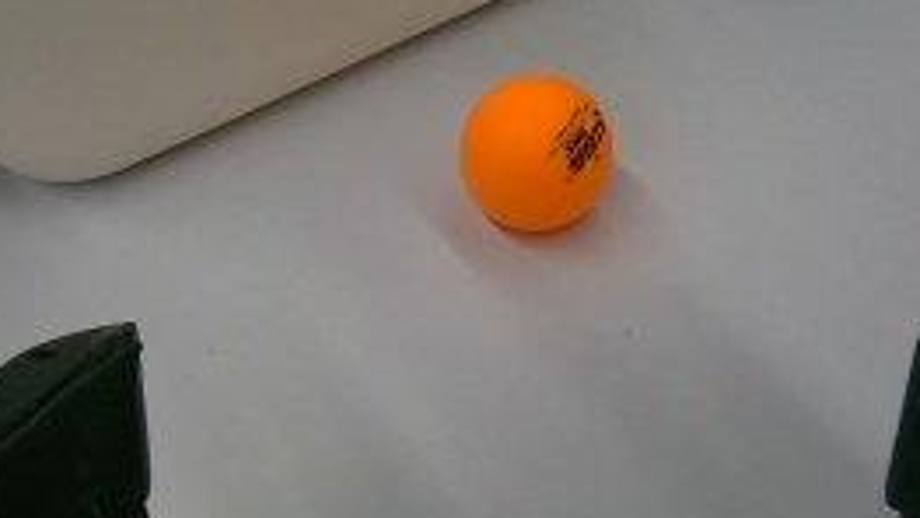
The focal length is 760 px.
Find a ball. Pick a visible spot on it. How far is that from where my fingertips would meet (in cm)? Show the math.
Where the fingertips would meet: pixel (499, 334), depth ≈ 11.2 cm
Ball: pixel (536, 134), depth ≈ 18.5 cm
Ahead = object depth − fingertip depth = 18.5 − 11.2 = 7.3 cm
Right of the fingertips ≈ 1.5 cm
Down from the fingertips ≈ -4.4 cm
Distance = √(ahead² + right² + down²) = √(7.3² + 1.5² + (-4.4)²) = 8.7 cm
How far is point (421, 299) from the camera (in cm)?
20.1
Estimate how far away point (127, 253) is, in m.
0.22
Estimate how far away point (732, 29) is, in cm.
26.4
